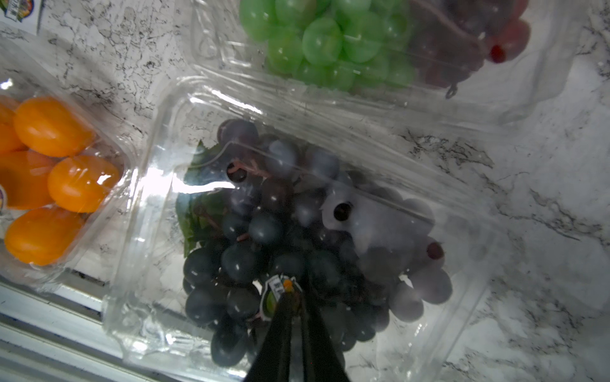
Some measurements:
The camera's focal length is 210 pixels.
Q: Should you shift left or right to be lined up with the orange-ball box near x=52, y=182?
A: left
Q: gripper to the red-green grape box near x=330, y=40: go left or go right?
A: right
Q: Compute the lateral displacement of the sticker from the center of the fingertips. No need to be exact. Don't use digits.
A: one centimetre left
Q: which way in the cam pic up or down so the jaws face the orange-ball box near x=52, y=182
A: up
Q: How far must the jaws travel forward to reach the level of the red-green grape box near x=330, y=40? No need to be exact. Don't use digits.
A: five centimetres
